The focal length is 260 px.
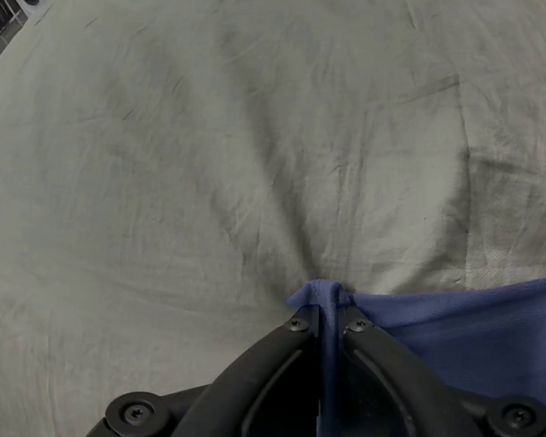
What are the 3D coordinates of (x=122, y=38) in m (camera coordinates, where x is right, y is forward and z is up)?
(-0.136, 0.166, 0.142)

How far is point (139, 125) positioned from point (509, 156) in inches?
7.86

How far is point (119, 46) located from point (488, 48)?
281 mm

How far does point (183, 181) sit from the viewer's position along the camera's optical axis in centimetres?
11.7

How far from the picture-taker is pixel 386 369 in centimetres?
6.3

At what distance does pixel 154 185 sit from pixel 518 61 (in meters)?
0.246

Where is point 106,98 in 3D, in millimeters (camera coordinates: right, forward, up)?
(-117, 146, 75)

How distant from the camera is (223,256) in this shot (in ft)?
0.346

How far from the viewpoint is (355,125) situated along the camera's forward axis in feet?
0.359

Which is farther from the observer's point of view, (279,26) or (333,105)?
(279,26)

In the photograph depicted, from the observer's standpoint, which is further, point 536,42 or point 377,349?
point 536,42

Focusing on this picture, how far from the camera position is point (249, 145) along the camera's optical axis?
11.5 cm

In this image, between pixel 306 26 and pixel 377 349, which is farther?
pixel 306 26

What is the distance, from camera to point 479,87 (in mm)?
104

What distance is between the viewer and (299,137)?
11.2 cm

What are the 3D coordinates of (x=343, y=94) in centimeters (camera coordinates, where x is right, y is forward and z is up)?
(3.2, 11.5, 6.0)

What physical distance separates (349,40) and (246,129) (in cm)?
8.3

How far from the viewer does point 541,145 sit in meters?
0.089

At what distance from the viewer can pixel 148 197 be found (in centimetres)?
11.9

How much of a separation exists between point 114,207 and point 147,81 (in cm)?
8.0

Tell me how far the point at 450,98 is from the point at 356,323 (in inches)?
4.73
